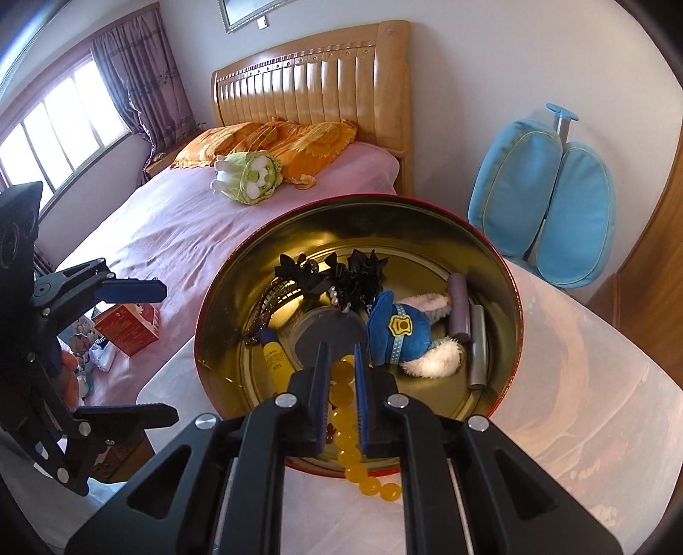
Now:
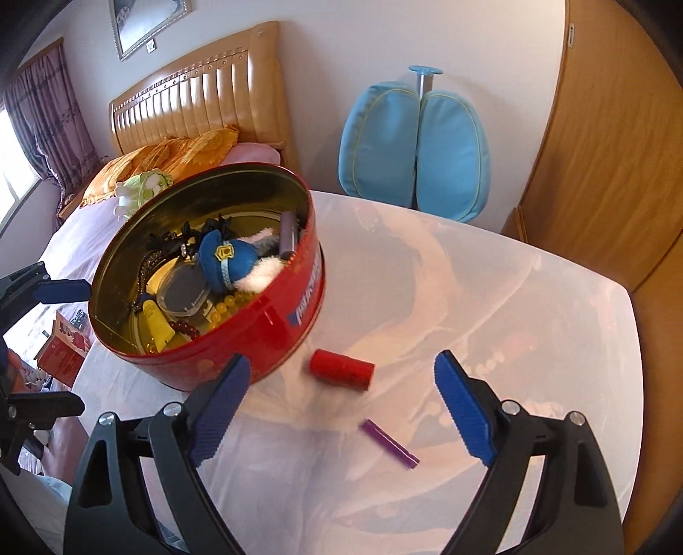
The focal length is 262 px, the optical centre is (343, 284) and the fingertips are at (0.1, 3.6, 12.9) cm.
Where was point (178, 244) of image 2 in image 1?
[324, 285]
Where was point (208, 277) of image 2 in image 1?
[375, 350]
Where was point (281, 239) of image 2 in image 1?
[454, 312]
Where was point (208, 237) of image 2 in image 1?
[381, 300]
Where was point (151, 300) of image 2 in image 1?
[277, 343]
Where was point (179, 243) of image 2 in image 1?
[326, 285]
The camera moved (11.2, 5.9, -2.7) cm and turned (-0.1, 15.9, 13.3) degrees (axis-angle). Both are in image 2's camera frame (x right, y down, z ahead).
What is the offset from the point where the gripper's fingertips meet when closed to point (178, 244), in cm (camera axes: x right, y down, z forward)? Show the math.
Same point in image 1: (324, 285)
Lens distortion: too large to triangulate
Depth by eye ≈ 26.6 cm
Right of the camera ≈ -19.8 cm
Down from the camera ≈ -4.8 cm
Offset = (right, down, depth) - fingertips = (-19.8, -4.8, 26.6) - (0.1, 3.6, 12.9) = (-19.9, -8.4, 13.7) cm
Between the fingers? no
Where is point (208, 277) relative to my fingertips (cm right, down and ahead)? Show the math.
Same point in image 1: (375, 350)
Lens distortion: too large to triangulate
Depth by eye ≈ 23.7 cm
Right of the camera ≈ -13.5 cm
Down from the camera ≈ -0.8 cm
Offset = (right, down, depth) - fingertips = (-13.5, -0.8, 23.7) - (0.1, 3.6, 12.9) = (-13.6, -4.4, 10.8) cm
Between the fingers? no
